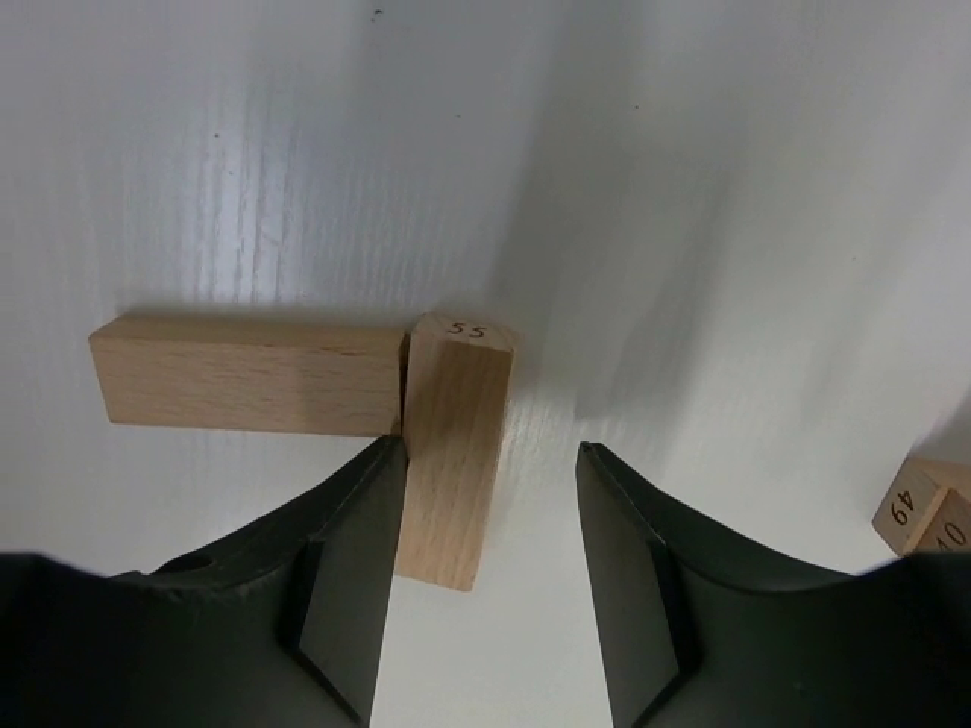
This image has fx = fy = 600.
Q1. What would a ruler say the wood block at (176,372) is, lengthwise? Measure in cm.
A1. It comes to about 7cm.

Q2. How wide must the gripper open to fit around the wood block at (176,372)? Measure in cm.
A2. Somewhere near 3cm.

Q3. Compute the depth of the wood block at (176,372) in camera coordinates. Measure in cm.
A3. The depth is 14cm.

